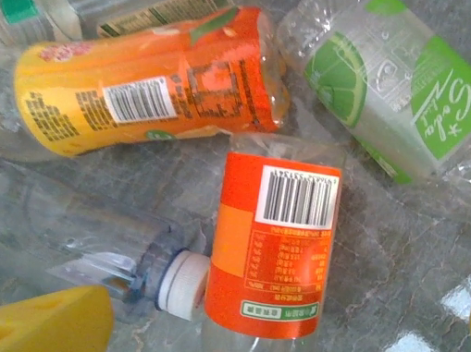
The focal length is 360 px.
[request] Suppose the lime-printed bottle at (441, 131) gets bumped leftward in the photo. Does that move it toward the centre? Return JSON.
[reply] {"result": "yes"}
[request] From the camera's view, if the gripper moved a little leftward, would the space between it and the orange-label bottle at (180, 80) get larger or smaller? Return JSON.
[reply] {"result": "smaller"}
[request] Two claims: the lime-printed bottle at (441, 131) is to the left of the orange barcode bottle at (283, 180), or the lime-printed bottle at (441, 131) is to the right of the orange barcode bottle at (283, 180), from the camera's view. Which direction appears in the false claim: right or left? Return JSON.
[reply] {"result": "left"}
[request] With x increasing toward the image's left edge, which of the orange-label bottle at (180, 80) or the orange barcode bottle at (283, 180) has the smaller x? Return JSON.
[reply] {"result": "the orange barcode bottle"}
